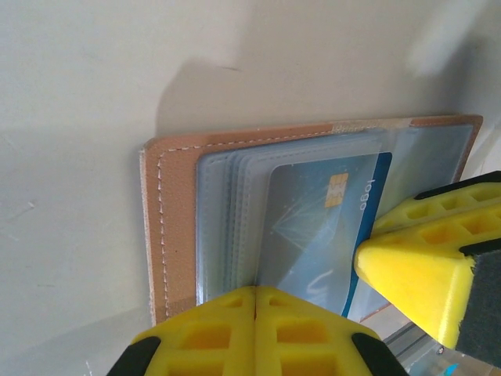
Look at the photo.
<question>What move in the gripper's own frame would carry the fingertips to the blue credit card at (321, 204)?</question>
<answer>right: 2.1 centimeters, then up: 2.5 centimeters, then forward: 1.6 centimeters</answer>
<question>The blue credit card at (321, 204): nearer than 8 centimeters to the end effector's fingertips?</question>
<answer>yes</answer>
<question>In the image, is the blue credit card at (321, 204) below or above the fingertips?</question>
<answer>above</answer>
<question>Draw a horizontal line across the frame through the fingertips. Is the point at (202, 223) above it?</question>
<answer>yes</answer>
